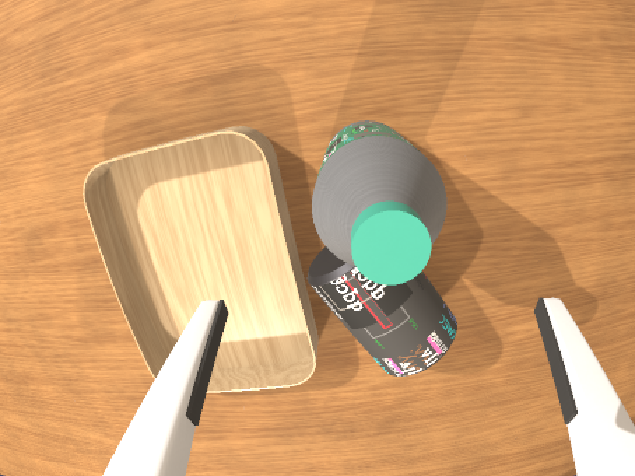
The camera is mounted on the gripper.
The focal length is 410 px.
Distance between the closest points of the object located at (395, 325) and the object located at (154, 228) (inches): 0.4
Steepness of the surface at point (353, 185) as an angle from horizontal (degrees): 60
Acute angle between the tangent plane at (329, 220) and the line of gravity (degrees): 30
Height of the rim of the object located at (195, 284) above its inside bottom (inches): 1.4
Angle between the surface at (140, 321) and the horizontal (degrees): 90
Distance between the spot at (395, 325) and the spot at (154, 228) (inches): 8.7
